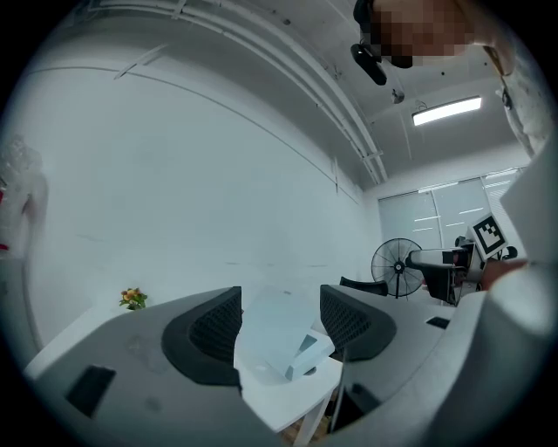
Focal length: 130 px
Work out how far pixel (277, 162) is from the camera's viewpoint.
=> Approximately 102.4 cm
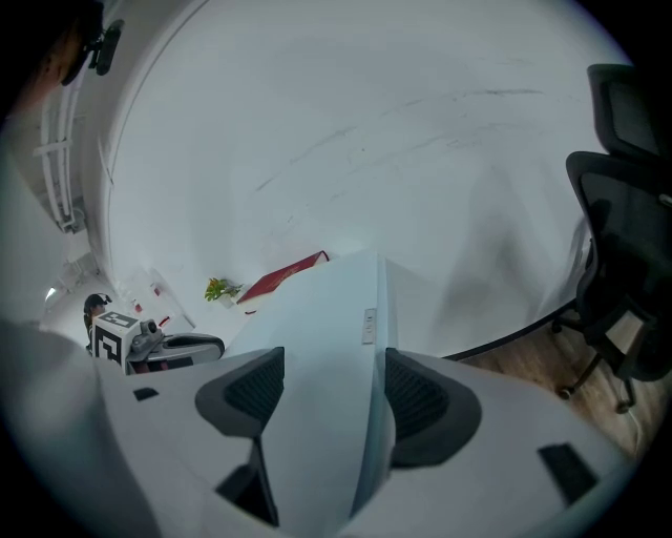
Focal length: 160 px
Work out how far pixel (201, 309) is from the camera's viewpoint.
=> Approximately 83.5 cm
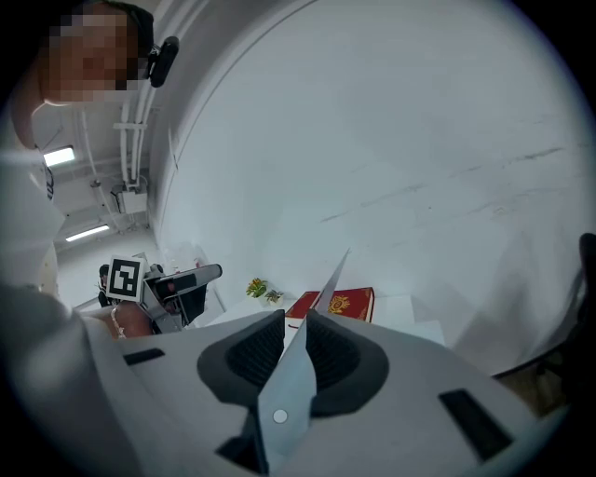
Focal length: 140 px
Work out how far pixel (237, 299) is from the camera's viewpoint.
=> Approximately 95.5 cm
